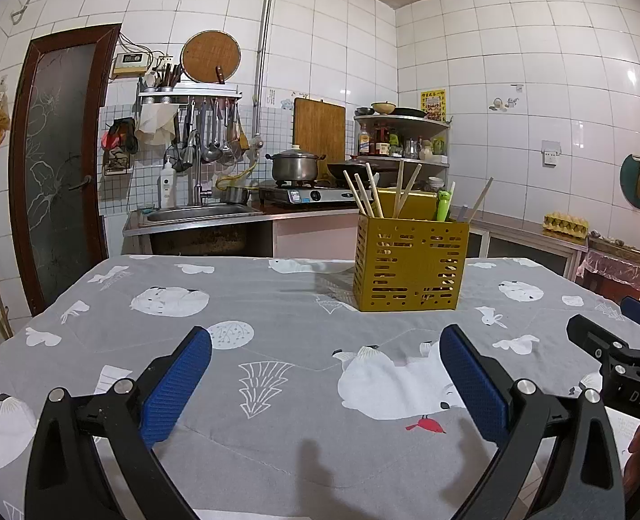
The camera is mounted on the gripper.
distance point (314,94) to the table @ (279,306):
1780 mm
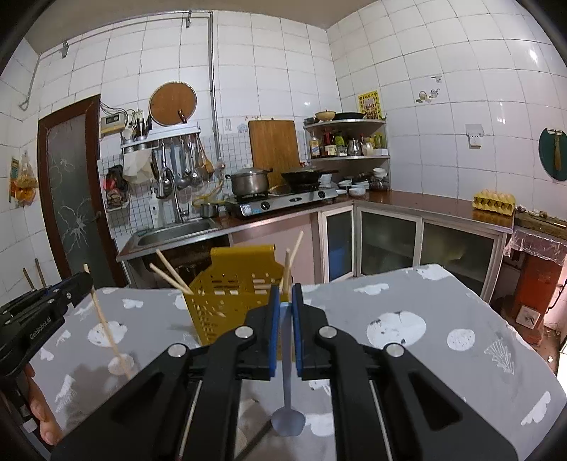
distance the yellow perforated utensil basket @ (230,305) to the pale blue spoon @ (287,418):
165 mm
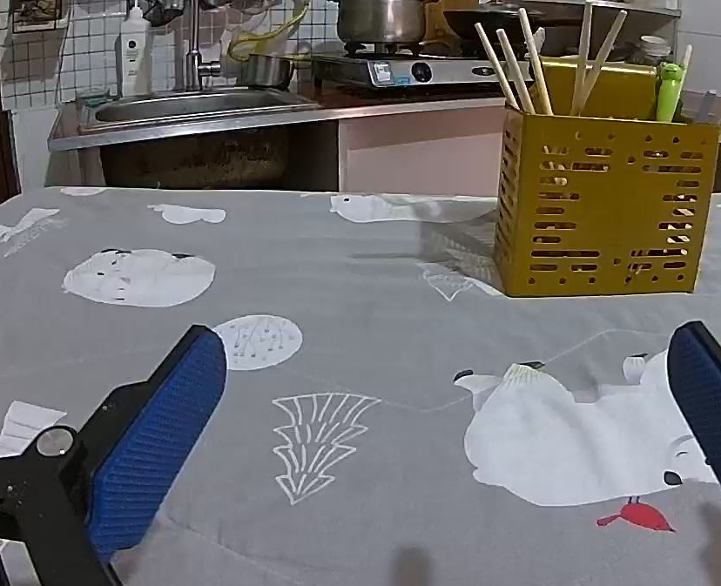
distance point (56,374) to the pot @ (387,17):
1255 mm
